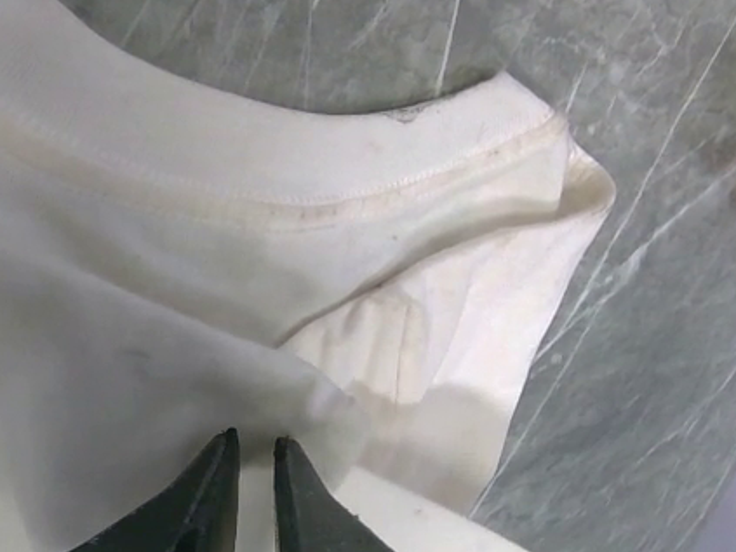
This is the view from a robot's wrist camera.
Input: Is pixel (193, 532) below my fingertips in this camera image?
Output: yes
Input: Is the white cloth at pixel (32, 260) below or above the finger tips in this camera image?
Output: above
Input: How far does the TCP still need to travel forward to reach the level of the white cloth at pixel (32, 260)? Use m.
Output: 0.017 metres
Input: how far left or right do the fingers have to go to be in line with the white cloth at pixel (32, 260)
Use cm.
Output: 4.2 centimetres left
